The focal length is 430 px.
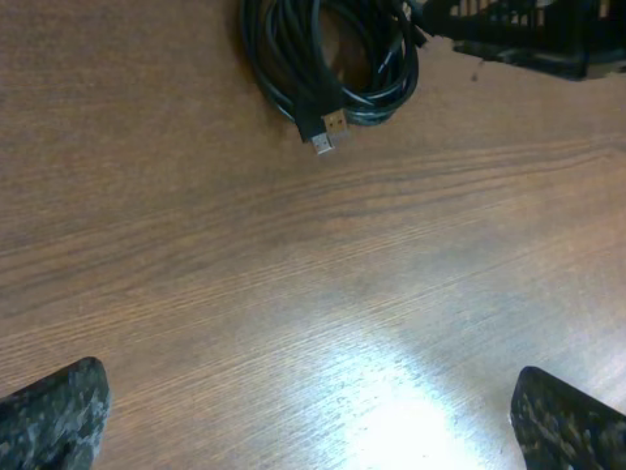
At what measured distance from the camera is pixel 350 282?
0.985 ft

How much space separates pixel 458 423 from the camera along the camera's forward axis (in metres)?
0.351

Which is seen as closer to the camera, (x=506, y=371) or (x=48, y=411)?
(x=48, y=411)

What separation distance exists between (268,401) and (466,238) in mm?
209

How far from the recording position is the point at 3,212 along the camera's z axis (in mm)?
204

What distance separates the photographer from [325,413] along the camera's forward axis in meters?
0.288

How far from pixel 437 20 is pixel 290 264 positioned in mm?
165

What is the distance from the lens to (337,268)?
0.295 metres

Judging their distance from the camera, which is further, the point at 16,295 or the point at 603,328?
the point at 603,328

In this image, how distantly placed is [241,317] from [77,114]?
0.472 ft

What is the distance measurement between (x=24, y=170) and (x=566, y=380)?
49.4 centimetres

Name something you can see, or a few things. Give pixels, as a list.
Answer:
- cables (331, 65)

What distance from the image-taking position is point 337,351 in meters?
0.294

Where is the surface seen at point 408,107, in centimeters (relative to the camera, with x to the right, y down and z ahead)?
(7.5, -9.9, 33.0)

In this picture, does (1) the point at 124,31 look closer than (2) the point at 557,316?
Yes

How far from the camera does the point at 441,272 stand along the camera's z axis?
13.51 inches

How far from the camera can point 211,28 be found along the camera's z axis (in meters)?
0.255

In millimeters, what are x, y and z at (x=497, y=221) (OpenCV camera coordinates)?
(167, -12, 378)
